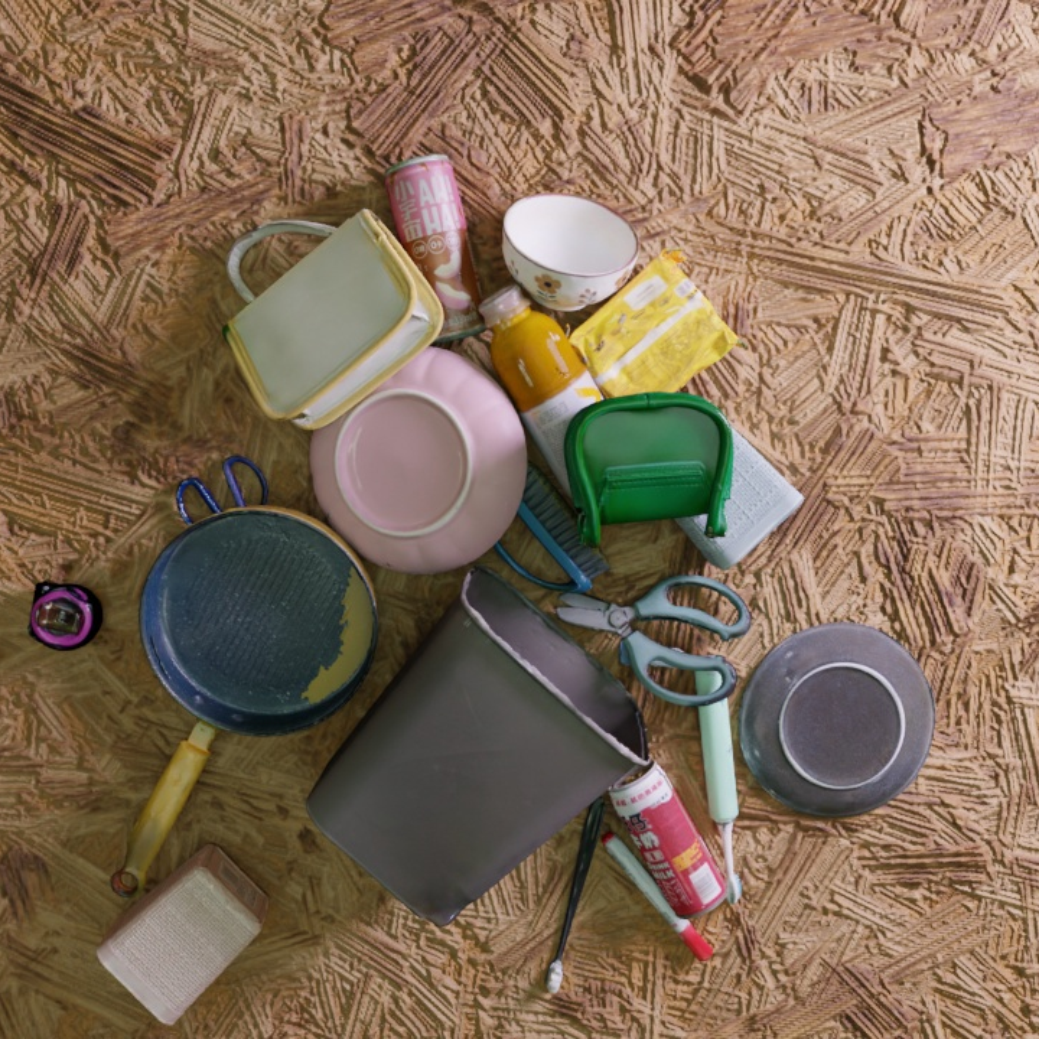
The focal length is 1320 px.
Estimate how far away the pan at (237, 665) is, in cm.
110.9
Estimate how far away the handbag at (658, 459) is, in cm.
104.0
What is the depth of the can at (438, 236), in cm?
109.9
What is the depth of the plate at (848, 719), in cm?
117.3
